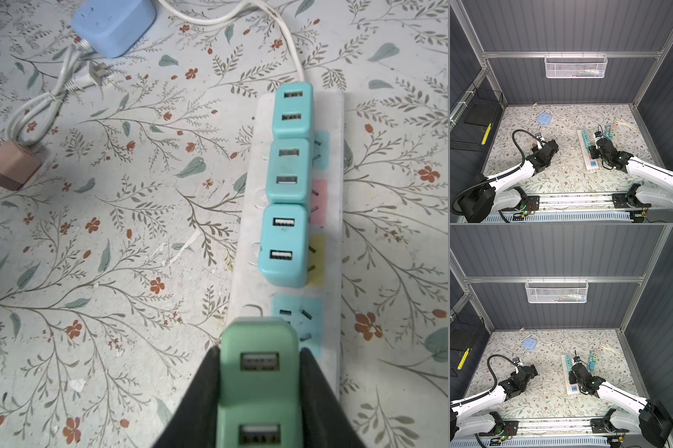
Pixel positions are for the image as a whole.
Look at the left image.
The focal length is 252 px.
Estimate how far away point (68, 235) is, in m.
0.27
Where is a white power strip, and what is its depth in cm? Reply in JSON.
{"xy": [249, 240], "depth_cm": 19.3}
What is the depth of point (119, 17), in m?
0.33
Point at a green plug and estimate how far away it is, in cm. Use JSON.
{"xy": [258, 395], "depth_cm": 7.5}
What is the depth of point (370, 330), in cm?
18.3
